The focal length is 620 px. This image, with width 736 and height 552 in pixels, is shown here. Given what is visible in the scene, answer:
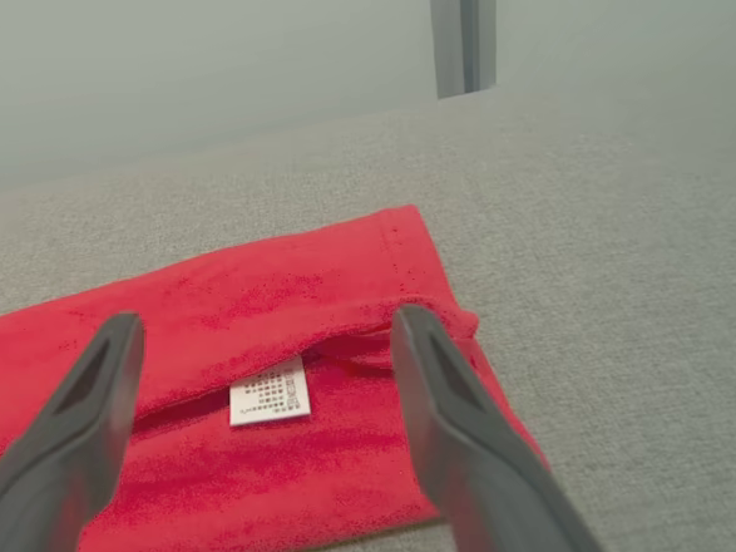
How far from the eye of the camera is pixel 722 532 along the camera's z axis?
0.565 ft

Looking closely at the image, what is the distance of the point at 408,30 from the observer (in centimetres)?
67.8

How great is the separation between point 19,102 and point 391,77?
1.395 feet

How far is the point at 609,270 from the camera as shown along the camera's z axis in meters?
0.253

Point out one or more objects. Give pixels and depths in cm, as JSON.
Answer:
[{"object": "label", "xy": [271, 393], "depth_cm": 19.5}]

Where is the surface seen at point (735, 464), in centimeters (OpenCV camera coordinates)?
(9.9, 5.1, 18.6)

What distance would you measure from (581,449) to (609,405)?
0.020 meters

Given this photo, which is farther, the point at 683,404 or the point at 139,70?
the point at 139,70

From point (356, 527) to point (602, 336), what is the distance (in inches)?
4.27

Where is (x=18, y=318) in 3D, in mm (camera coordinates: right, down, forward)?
(-153, 19, 250)

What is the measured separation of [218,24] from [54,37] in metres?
0.179

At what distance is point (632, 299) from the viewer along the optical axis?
23.9 cm

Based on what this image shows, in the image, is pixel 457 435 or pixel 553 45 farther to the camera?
pixel 553 45

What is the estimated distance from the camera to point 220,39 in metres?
0.650

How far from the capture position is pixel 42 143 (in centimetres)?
68.2

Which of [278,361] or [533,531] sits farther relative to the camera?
[278,361]

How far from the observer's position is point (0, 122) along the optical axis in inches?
25.97

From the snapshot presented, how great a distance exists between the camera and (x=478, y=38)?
0.698m
